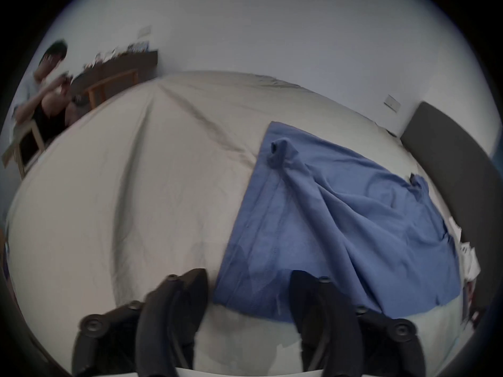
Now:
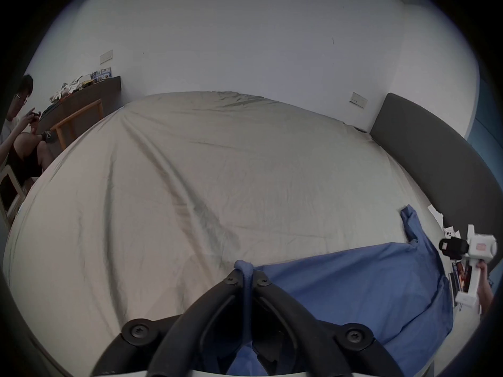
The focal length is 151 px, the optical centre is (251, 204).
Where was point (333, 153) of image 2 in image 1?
[367, 141]
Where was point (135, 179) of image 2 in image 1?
[174, 122]
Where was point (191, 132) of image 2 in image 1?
[232, 97]
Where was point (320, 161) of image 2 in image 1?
[355, 143]
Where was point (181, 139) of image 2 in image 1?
[222, 101]
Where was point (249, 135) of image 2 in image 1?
[289, 109]
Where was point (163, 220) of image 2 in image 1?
[201, 152]
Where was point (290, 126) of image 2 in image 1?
[326, 111]
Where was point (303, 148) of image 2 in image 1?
[339, 130]
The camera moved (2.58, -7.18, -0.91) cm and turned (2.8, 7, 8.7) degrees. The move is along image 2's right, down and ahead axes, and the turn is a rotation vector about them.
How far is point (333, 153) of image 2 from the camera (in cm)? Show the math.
Same point in image 1: (367, 141)
Lens distortion: too large to triangulate
Depth ~ 46.2 cm
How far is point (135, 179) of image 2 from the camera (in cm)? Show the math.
Same point in image 1: (174, 122)
Lens distortion: too large to triangulate
Depth ~ 23.3 cm
